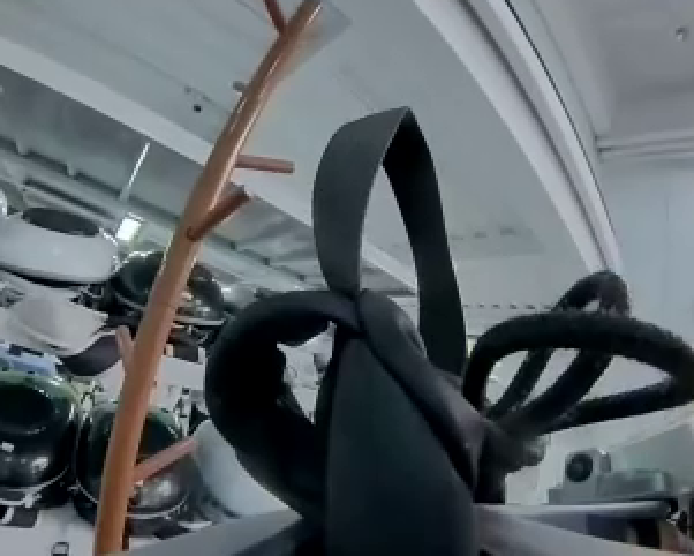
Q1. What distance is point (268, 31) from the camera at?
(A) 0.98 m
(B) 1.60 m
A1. B

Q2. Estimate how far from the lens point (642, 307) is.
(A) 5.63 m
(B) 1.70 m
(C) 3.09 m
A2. C

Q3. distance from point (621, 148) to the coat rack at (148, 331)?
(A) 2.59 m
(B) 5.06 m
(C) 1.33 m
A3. B

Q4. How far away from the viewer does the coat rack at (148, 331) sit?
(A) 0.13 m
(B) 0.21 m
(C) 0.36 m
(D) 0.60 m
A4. C

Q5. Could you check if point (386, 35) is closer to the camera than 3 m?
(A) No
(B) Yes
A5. B

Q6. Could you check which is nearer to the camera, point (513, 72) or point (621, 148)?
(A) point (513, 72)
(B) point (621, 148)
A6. A

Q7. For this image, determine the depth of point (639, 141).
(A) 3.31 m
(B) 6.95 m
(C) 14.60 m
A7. A

